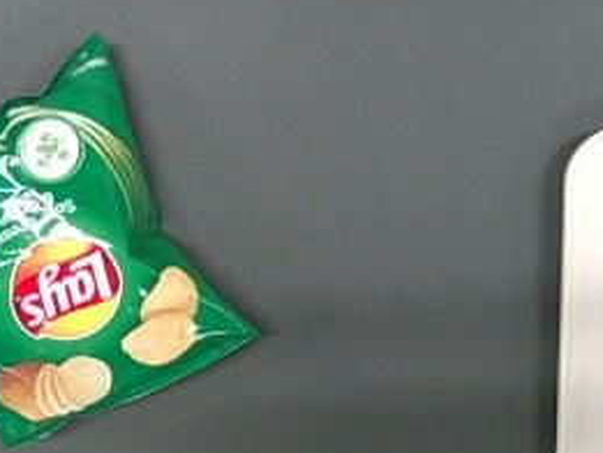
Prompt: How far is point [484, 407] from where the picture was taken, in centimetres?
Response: 58.9 centimetres from the camera.

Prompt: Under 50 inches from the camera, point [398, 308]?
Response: Yes.

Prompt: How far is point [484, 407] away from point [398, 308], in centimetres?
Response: It comes to 8.7 centimetres.

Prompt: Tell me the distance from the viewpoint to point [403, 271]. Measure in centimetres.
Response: 56.6 centimetres from the camera.

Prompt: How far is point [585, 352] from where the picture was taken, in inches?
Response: Maybe 23.1 inches.

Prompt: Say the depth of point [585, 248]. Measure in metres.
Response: Around 0.575 metres.

